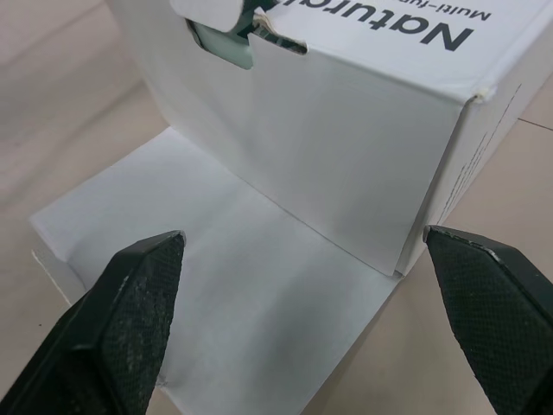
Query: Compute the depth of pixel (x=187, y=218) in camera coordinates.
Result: Looking through the camera, pixel (x=187, y=218) is about 6.5 in away.
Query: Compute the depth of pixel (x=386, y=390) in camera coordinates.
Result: Looking through the camera, pixel (x=386, y=390) is about 4.5 in away.
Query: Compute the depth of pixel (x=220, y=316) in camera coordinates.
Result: Looking through the camera, pixel (x=220, y=316) is about 5.3 in away.
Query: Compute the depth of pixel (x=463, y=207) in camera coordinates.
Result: Looking through the camera, pixel (x=463, y=207) is about 5.8 in away.
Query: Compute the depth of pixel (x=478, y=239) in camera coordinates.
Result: Looking through the camera, pixel (x=478, y=239) is about 3.2 in away.
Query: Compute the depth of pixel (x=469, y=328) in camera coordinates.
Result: Looking through the camera, pixel (x=469, y=328) is about 3.1 in away.
